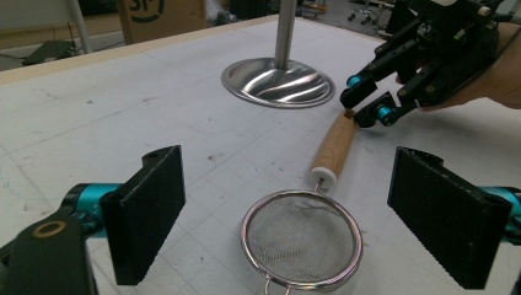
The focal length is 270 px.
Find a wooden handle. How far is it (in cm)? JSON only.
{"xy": [336, 144], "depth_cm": 22.4}
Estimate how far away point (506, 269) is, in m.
0.166
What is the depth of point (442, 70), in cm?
23.4
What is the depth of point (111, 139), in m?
0.229
